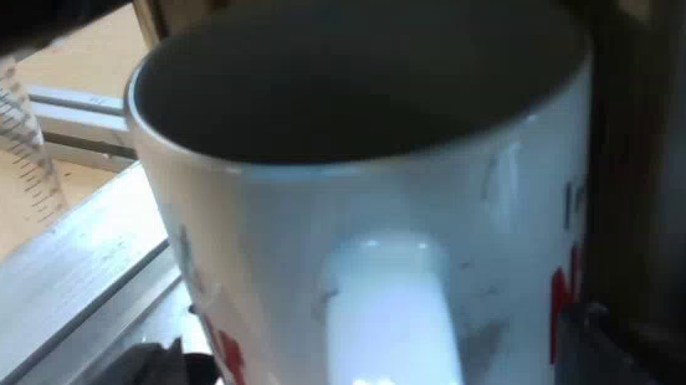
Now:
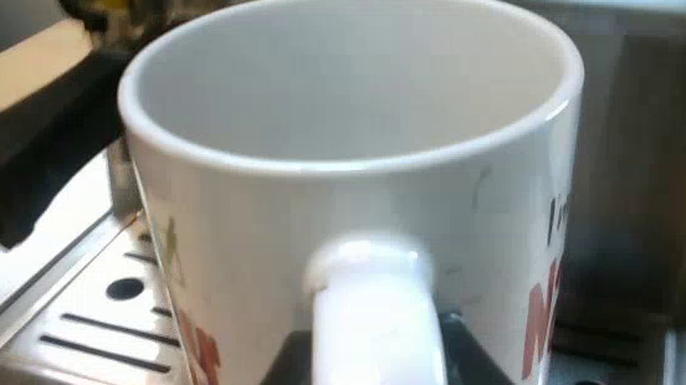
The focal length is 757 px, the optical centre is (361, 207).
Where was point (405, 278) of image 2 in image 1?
moved
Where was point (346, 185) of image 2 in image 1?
moved
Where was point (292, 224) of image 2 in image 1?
moved
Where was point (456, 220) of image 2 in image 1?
moved
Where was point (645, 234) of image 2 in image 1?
out of view
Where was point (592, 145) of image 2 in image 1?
out of view
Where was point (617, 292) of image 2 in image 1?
out of view
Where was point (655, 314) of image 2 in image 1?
out of view
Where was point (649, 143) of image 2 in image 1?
out of view
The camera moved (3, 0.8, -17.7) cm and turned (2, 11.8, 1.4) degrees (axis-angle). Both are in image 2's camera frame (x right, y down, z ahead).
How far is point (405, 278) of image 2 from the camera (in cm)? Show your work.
Match in image 1: it moved, so can't triangulate
Depth by eye ≈ 10.7 cm
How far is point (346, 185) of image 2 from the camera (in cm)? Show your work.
Match in image 1: it moved, so can't triangulate
Depth by eye ≈ 11.0 cm
